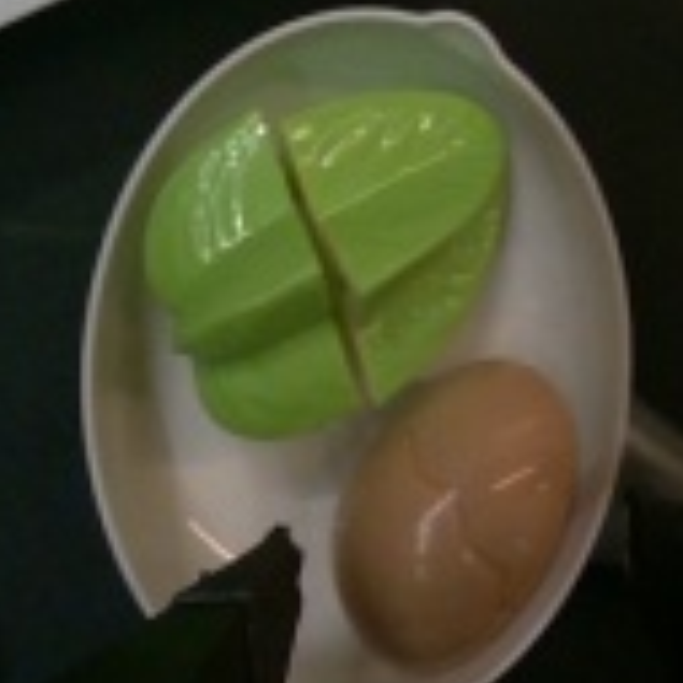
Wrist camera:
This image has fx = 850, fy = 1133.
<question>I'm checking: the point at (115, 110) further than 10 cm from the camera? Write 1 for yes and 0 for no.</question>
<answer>1</answer>
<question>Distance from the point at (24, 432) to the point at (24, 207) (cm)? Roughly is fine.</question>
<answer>4</answer>
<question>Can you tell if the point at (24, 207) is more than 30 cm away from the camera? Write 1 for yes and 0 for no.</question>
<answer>0</answer>
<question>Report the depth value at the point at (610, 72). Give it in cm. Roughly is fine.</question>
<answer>20</answer>
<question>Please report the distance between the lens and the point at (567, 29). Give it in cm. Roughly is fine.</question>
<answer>20</answer>
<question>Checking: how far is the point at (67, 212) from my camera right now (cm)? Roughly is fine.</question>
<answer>19</answer>
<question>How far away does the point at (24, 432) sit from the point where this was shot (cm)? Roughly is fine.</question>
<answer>19</answer>
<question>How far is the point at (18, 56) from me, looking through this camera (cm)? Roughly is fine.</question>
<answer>18</answer>
